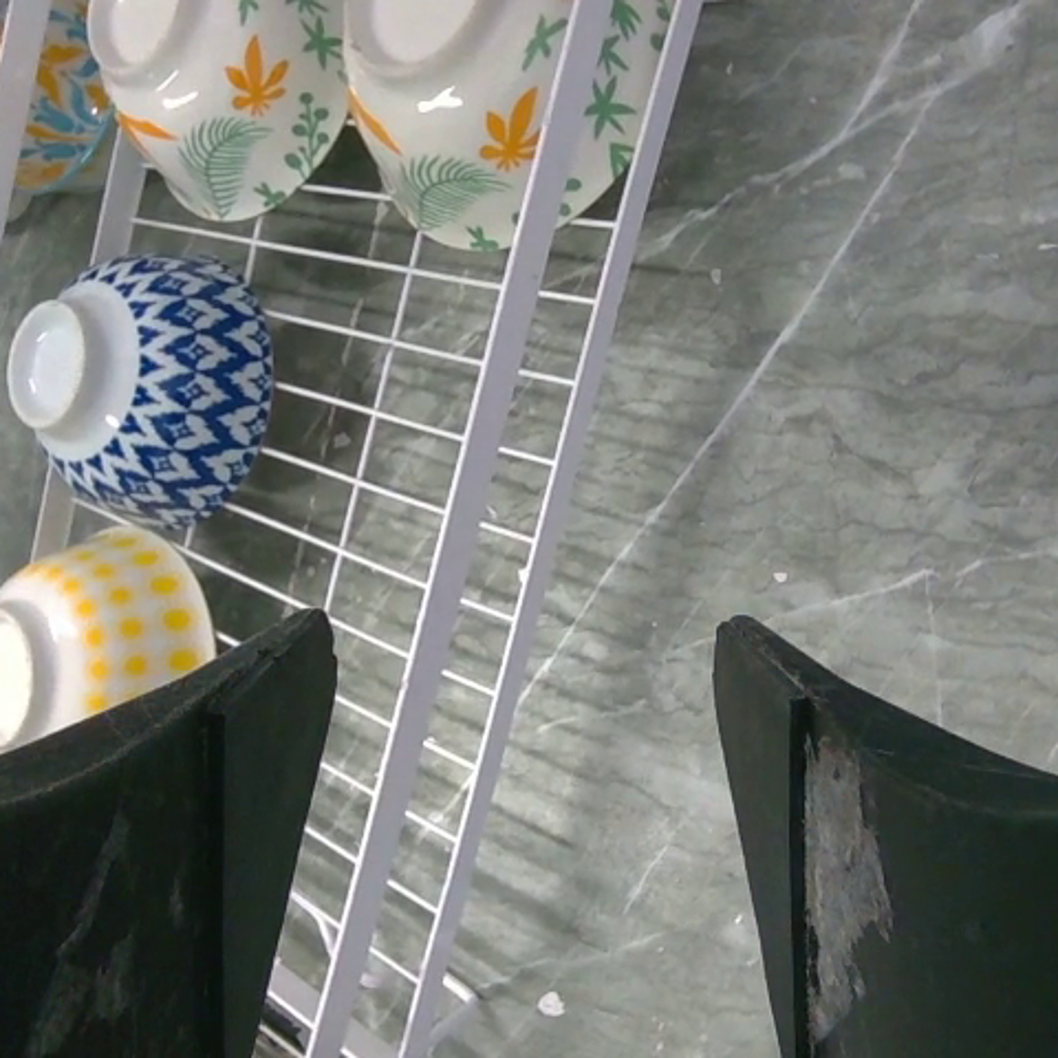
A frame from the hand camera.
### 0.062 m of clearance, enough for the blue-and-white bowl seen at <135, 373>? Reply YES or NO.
NO.

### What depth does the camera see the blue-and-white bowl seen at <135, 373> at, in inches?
12.3 in.

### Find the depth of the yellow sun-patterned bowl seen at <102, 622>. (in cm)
32.5 cm.

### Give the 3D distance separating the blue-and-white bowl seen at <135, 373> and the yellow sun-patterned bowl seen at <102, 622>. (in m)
0.094 m.

